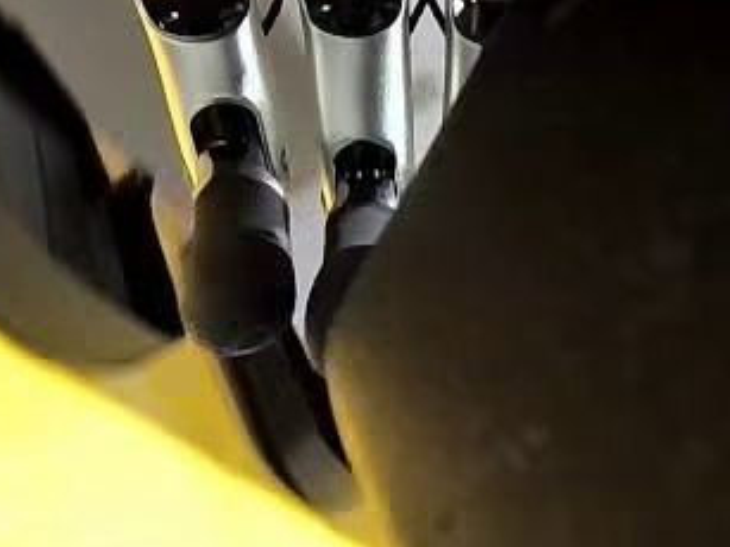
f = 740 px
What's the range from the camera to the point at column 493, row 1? 105 millimeters
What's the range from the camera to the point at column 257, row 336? 132 millimeters
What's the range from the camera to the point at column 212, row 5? 132 millimeters
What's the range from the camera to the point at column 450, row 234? 61 millimeters
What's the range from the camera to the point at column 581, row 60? 54 millimeters
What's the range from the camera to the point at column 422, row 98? 164 millimeters
